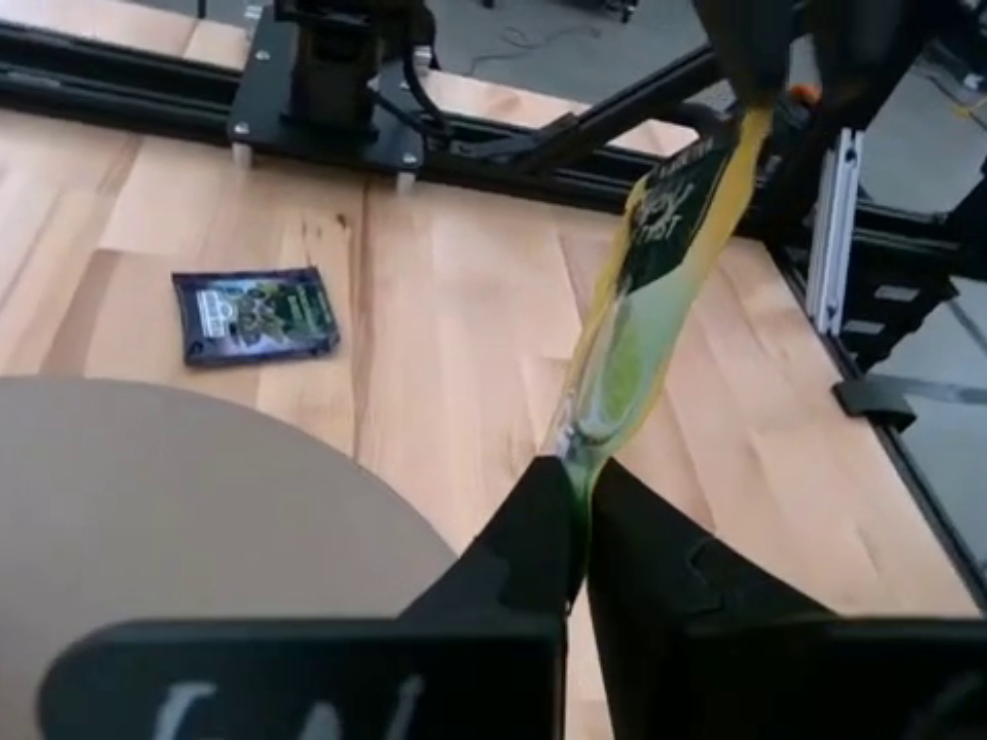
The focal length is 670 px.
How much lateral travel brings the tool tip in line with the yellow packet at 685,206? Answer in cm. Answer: 1.7 to the right
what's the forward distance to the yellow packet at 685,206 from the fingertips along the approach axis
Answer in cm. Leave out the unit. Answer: 1.1
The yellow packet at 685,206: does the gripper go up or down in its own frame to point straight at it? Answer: up
